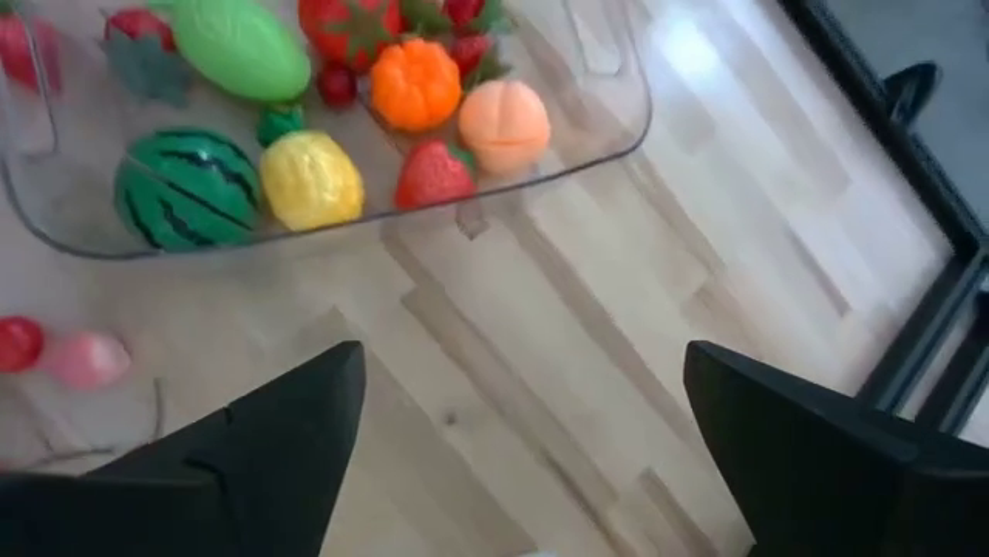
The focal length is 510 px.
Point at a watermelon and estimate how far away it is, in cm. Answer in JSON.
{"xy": [184, 184], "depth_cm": 21.5}
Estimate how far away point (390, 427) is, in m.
0.282
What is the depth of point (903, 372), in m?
0.385
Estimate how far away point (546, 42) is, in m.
0.356
